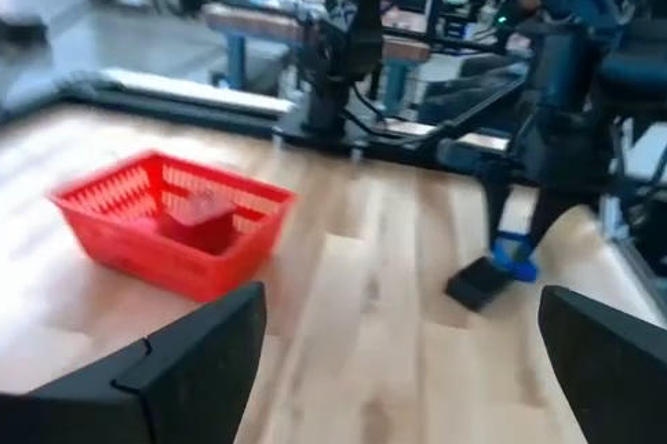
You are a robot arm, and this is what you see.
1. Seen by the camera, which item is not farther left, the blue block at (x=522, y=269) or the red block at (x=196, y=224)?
The blue block
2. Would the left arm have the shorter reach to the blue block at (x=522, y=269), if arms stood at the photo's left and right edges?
No
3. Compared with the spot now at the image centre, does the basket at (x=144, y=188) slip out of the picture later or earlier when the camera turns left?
Later
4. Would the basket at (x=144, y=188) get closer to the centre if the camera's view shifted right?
No
